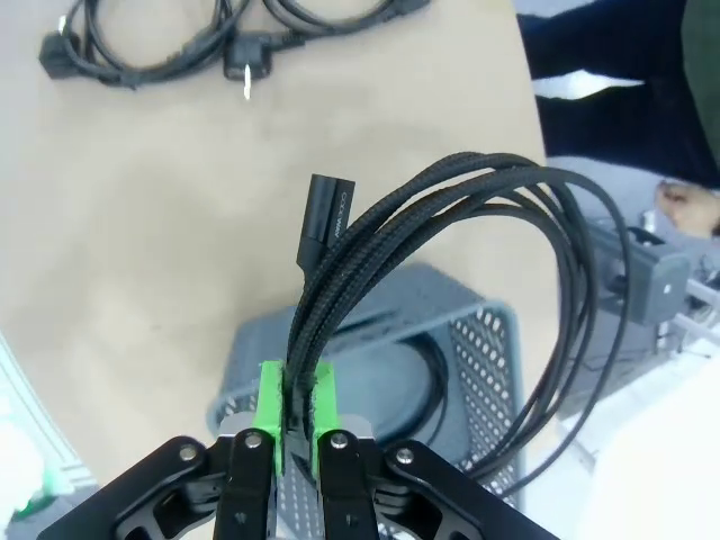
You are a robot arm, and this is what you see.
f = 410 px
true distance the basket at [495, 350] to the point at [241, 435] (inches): 10
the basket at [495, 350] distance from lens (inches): 12
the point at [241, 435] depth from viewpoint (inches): 4
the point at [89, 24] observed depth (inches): 9
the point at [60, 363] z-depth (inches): 13
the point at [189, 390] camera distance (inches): 15
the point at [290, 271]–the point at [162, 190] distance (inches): 5
